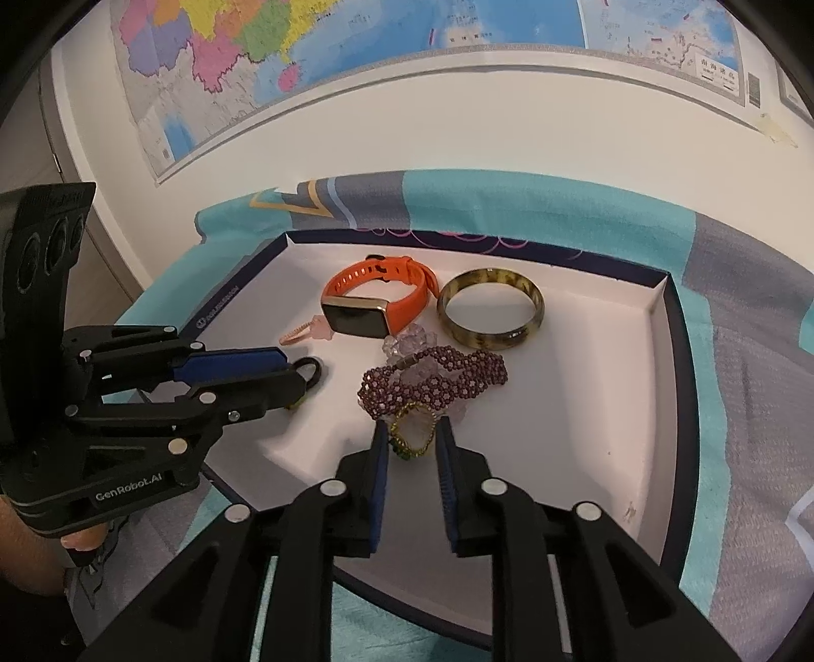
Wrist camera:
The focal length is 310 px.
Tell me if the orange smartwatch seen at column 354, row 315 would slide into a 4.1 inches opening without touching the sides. yes
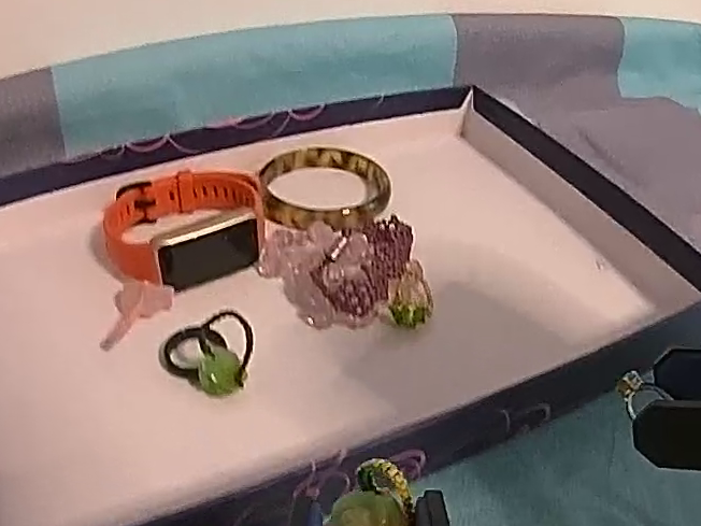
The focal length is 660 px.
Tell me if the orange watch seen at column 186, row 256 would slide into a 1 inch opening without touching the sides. no
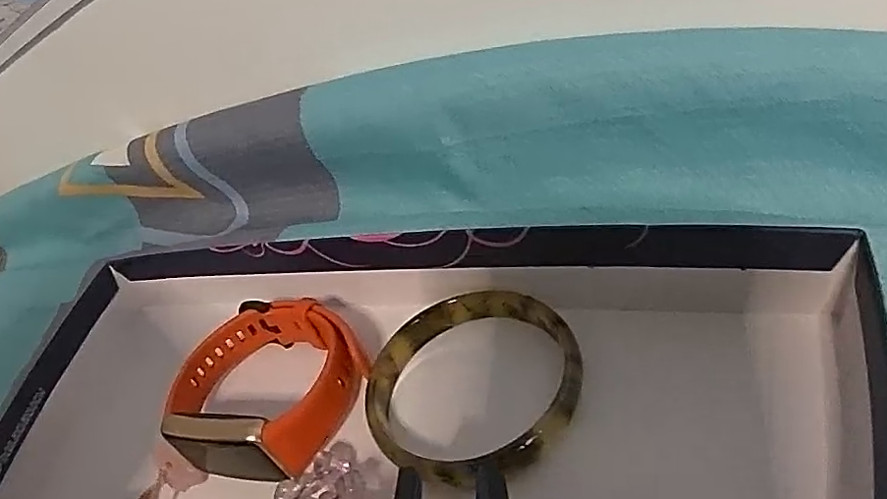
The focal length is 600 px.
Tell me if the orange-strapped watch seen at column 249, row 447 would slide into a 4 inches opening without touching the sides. yes
